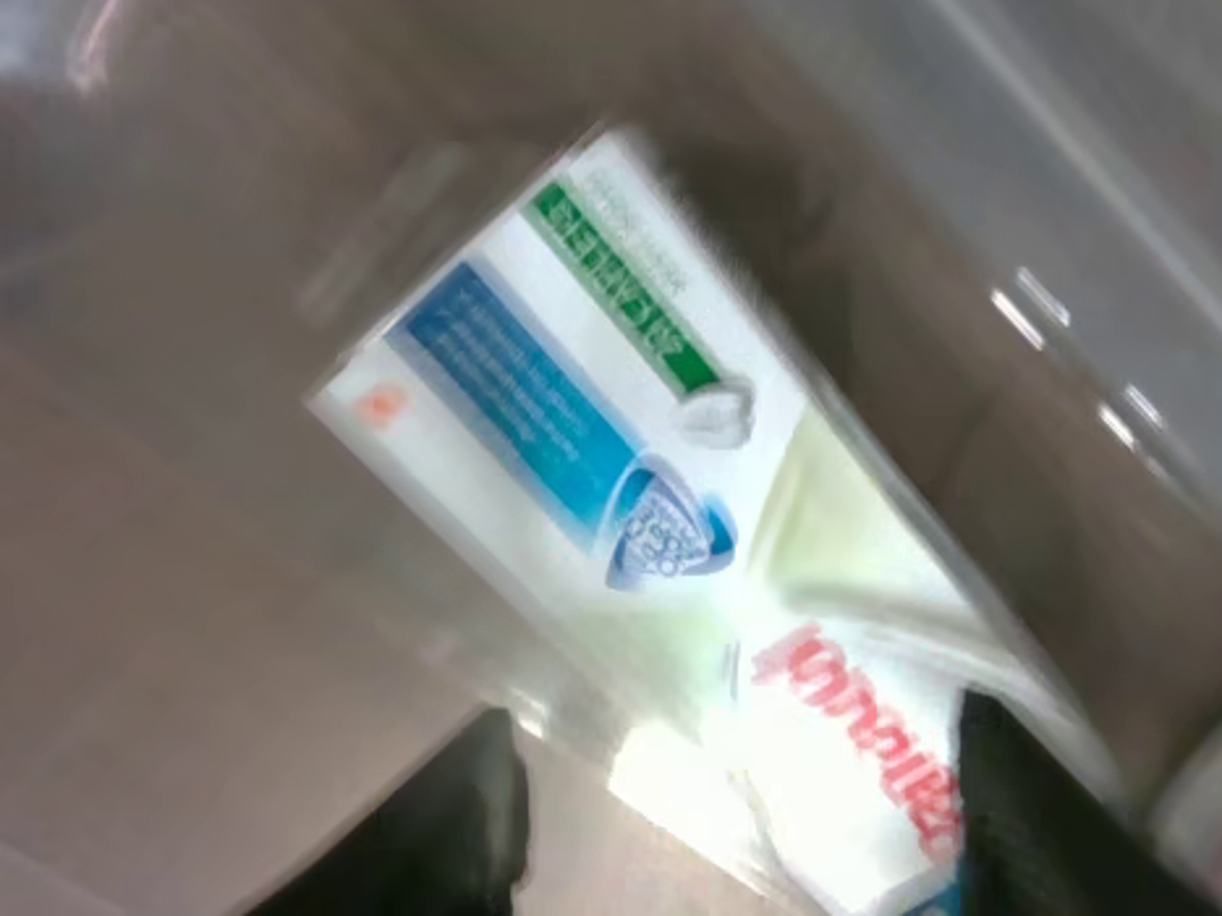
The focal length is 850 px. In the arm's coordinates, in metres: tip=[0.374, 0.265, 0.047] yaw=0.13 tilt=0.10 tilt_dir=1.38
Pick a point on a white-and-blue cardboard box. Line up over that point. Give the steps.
White-and-blue cardboard box: pixel (631, 472)
Spot straight below the gripper: (696, 637)
Gap right in the picture ~ -0.008 m
Gap up in the picture ~ 0.023 m
Picture right, in the arm's axes = (cos(yaw), sin(yaw)) = (cos(0.13), sin(0.13)) = (0.992, 0.130)
Picture up, in the arm's axes = (-sin(yaw), cos(yaw)) = (-0.130, 0.992)
Move = gap right * picture right + gap up * picture up = -0.008 * (0.992, 0.130) + 0.023 * (-0.130, 0.992) = (-0.011, 0.022) m
Goal = tip + move = (0.374, 0.265) + (-0.011, 0.022) = (0.363, 0.287) m
Distance to move = sqrt((-0.011)**2 + 0.022**2) = 0.025 m
Lined up before the move (within 0.02 m)? 0.025 >= 0.02, so no
